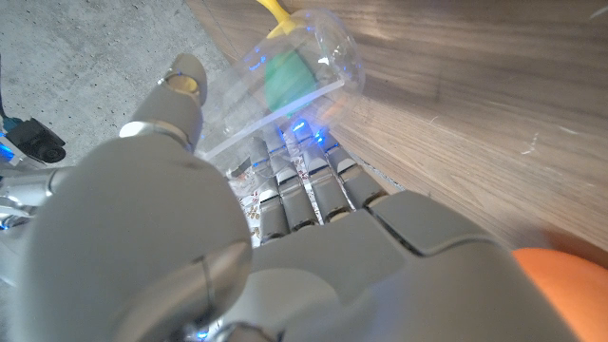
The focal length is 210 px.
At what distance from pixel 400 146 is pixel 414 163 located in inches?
0.95

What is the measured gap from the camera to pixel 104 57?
23.29 inches

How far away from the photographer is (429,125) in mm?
179

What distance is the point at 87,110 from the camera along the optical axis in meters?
0.625

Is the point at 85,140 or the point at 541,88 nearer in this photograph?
the point at 541,88

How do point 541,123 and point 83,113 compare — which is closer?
point 541,123

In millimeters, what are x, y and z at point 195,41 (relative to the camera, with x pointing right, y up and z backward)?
(-336, 399, -686)

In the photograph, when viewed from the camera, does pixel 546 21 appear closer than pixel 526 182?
Yes

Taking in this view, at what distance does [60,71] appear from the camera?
0.560m

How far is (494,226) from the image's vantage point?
20.5cm

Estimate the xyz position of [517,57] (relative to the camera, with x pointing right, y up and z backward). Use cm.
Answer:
(10.3, 5.1, -10.1)

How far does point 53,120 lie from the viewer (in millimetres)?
597

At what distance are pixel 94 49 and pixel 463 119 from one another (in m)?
0.839

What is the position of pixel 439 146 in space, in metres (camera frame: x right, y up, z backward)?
(0.124, 0.024, -0.188)

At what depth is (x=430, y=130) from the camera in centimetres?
18.2

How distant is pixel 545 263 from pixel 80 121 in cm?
96.8

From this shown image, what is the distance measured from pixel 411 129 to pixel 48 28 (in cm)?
83.0

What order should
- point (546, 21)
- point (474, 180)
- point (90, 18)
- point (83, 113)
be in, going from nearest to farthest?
point (546, 21)
point (474, 180)
point (90, 18)
point (83, 113)

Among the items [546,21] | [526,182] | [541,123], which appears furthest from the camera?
[526,182]

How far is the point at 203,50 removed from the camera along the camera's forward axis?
0.709 meters

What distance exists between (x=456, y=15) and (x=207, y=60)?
2.587 ft

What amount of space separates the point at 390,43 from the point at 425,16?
32 mm

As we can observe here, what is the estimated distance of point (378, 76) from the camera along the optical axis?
0.188 m
